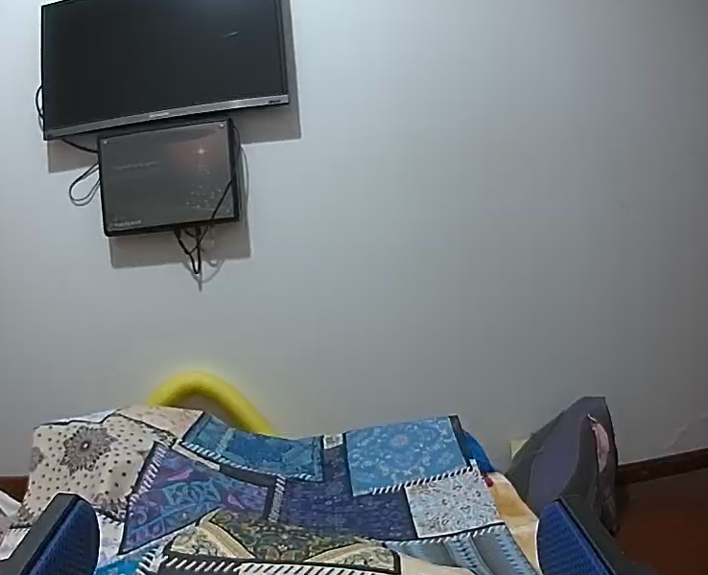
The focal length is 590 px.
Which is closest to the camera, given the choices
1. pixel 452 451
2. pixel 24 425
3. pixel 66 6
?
pixel 452 451

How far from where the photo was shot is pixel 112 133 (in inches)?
60.49

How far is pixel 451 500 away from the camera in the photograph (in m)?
0.83

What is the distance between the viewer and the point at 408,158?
166.5 cm

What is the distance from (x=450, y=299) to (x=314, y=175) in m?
0.53

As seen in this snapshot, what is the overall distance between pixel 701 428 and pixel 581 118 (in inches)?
45.55

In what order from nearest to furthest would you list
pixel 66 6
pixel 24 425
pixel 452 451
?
pixel 452 451 → pixel 66 6 → pixel 24 425

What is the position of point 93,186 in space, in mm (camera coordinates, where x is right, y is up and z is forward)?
(-757, 311, 1611)

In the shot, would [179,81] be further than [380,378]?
No

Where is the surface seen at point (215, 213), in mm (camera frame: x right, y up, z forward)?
(-372, 205, 1569)

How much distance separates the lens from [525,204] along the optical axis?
5.579ft

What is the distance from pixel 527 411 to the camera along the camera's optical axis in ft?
5.78

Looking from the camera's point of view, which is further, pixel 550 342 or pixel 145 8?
pixel 550 342

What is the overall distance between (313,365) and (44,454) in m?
0.94

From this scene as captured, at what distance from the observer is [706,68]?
170.4 cm

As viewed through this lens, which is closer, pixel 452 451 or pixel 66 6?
pixel 452 451

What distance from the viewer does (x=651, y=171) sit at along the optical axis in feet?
5.64

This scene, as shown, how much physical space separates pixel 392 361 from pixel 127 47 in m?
1.19

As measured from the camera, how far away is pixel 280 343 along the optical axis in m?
1.69

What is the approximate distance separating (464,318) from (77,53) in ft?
4.51

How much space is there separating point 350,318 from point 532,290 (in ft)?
1.81

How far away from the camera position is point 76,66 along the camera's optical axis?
1.50 m

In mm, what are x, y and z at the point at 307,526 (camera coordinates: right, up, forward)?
(-64, -340, 796)
